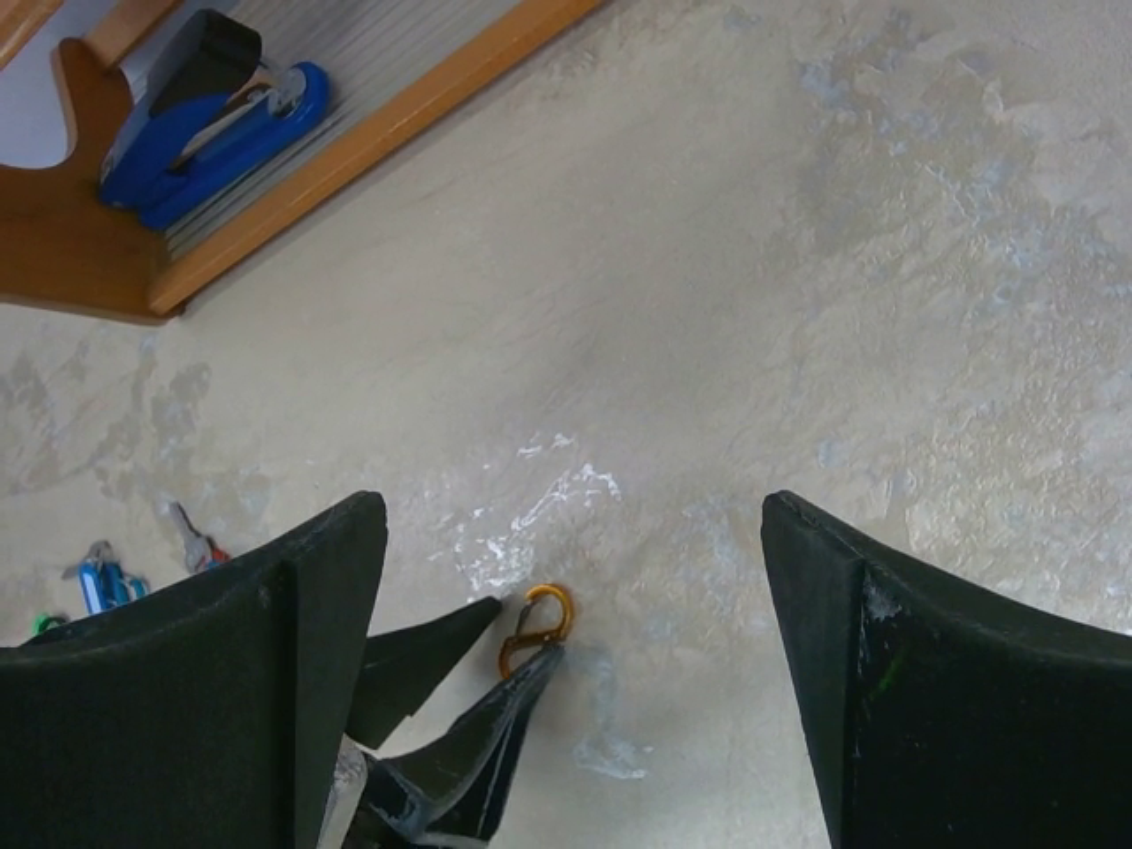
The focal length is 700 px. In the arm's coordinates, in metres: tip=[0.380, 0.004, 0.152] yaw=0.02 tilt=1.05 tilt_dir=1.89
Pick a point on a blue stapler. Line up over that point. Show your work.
Blue stapler: at (206, 122)
Where the gripper would land: (735, 498)
Gap right in the picture ≈ -0.247 m
Gap up in the picture ≈ 0.189 m
Picture right, in the arm's axes = (cos(yaw), sin(yaw)) = (cos(0.02), sin(0.02)) = (1.000, 0.020)
Picture up, in the arm's axes = (-sin(yaw), cos(yaw)) = (-0.020, 1.000)
Move = gap right · picture right + gap up · picture up = -0.247 · (1.000, 0.020) + 0.189 · (-0.020, 1.000) = (-0.251, 0.184) m
Goal = tip + move = (0.380, 0.004) + (-0.251, 0.184) = (0.129, 0.188) m
Length of the move = √((-0.251)² + 0.184²) = 0.311 m
Lined up already (within 0.02 m)? 0.311 ≥ 0.02, so no
